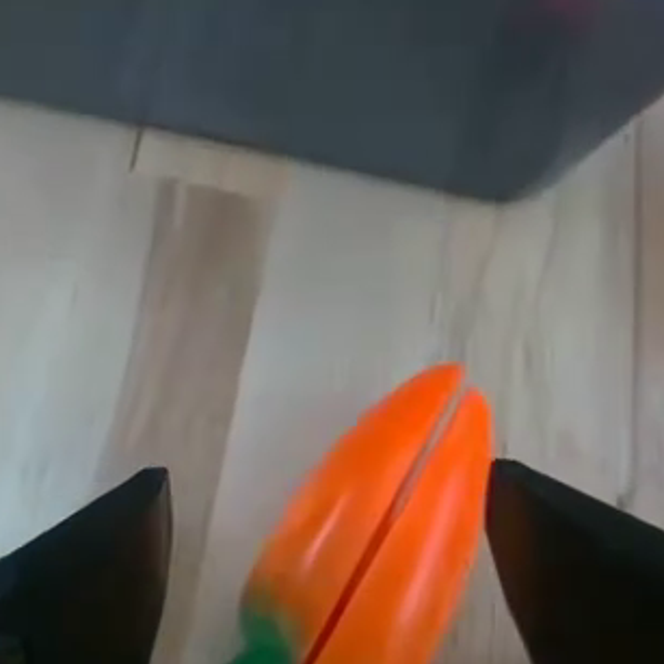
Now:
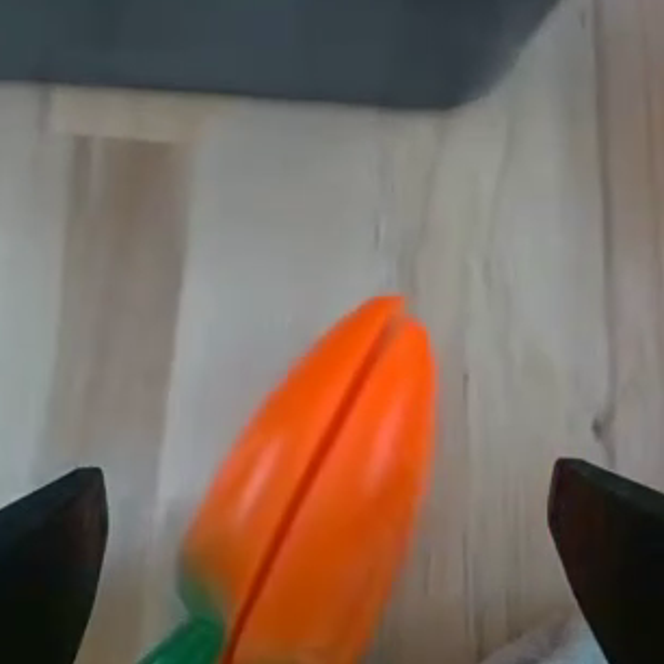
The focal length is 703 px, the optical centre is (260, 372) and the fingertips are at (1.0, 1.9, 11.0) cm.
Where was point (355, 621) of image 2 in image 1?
out of view
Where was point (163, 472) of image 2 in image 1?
[216, 509]
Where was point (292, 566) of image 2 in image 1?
[362, 607]
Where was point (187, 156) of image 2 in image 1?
[265, 212]
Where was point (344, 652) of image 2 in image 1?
out of view
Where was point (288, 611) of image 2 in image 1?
[356, 649]
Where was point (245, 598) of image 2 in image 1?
[319, 633]
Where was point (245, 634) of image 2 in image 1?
out of view
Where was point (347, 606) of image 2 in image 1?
[408, 651]
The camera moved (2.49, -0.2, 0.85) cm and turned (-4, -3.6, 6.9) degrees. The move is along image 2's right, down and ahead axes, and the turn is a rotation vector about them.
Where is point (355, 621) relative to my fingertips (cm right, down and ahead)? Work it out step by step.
Same point in image 1: out of view, so can't triangulate
Depth ≈ 11.8 cm
Right of the camera = (x − centre x) × depth / focal length = (355 − 260) × 11.8 / 703 = 1.6 cm
Down from the camera = (y − centre y) × depth / focal length = (621 − 372) × 11.8 / 703 = 4.2 cm
From the fingertips = (right, down, depth) − fingertips = (1.6, 4.2, 11.8) − (1.0, 1.9, 11.0) = (0.6, 2.3, 0.8) cm
Would the fingertips close on that exact spot? no
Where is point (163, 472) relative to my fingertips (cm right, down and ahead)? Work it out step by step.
Same point in image 1: (216, 509)
Lens distortion: small
Without the rotation = (216, 509) rotated by (4, 3.6, -6.9) degrees = (274, 460)
Shift in x = 274 − 163 = 111 px
Pixels from centre = 274 − 260 = 14 px
Depth = (focal length × move right − pixels from centre × move ahead) / shift = (703 × 2.49 − 14 × 0.85) / 111 = (1750.47 − 11.9) / 111 = 1738.57 / 111 = 15.7 cm
Right of the camera = (x − centre x) × depth / focal length = (163 − 260) × 15.7 / 703 = -2.2 cm
Down from the camera = (y − centre y) × depth / focal length = (472 − 372) × 15.7 / 703 = 2.2 cm
From the fingertips = (right, down, depth) − fingertips = (-2.2, 2.2, 15.7) − (1.0, 1.9, 11.0) = (-3.2, 0.3, 4.7) cm
Would the fingertips close on that exact spot? no
